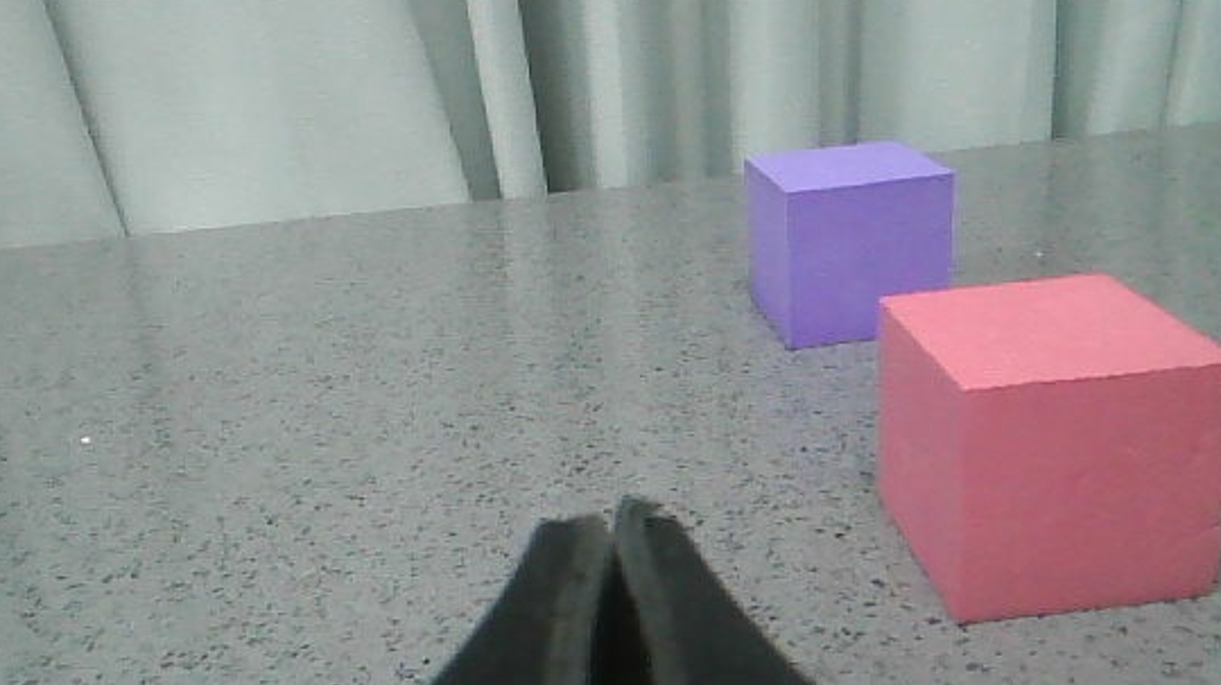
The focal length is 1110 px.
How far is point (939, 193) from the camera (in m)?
0.389
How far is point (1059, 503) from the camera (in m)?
0.241
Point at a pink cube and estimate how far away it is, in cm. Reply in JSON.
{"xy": [1059, 419], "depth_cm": 23.3}
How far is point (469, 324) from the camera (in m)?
0.459
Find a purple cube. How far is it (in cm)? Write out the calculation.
Position in the image: (846, 220)
Endpoints: (752, 249), (951, 239)
Size in pixels = sqrt((951 - 752)^2 + (249 - 239)^2) = 199 px
Real size ≈ 7.5 cm
Depth = focal length * real size / size in pixels = 1110 * 7.5 / 199 = 41.8 cm
